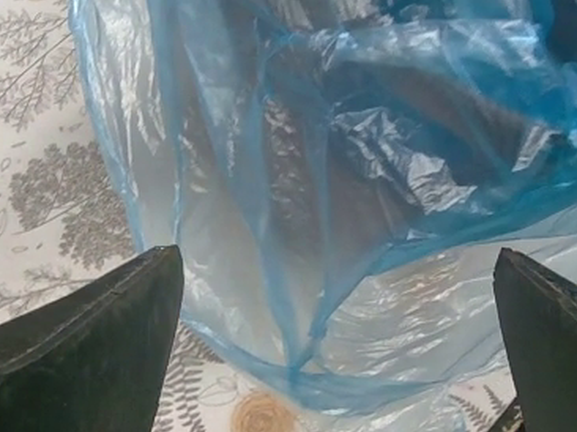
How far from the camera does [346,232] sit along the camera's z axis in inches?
6.03

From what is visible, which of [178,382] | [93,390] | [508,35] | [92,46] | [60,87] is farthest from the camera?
[60,87]

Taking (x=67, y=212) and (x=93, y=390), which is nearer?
(x=93, y=390)

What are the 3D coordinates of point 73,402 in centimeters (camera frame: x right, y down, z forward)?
(-3.1, 2.7, 9.5)

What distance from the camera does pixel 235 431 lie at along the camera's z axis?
1.308 feet

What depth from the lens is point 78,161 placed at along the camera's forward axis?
0.421 metres

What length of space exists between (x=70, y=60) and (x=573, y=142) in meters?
0.379

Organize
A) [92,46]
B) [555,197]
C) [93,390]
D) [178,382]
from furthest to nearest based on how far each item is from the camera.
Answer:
1. [178,382]
2. [92,46]
3. [555,197]
4. [93,390]

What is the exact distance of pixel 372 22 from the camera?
5.29 inches

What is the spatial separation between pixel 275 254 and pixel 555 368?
0.080 metres

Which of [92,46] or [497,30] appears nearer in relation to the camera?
[497,30]

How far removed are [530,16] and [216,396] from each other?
33.1 cm

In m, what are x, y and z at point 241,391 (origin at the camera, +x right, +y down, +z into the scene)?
(-0.029, 0.112, 0.405)

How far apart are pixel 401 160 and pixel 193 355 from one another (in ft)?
0.968

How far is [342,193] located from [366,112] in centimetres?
2.1

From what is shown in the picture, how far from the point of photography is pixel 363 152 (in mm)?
143

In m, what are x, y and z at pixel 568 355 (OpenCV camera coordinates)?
(0.046, 0.023, 0.099)

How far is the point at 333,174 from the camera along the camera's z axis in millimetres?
148

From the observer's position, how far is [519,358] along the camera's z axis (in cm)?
12.6

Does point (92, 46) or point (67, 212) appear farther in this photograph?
point (67, 212)

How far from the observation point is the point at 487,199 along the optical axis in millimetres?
146

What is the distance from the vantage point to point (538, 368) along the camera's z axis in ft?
0.374

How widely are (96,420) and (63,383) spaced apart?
0.050 ft
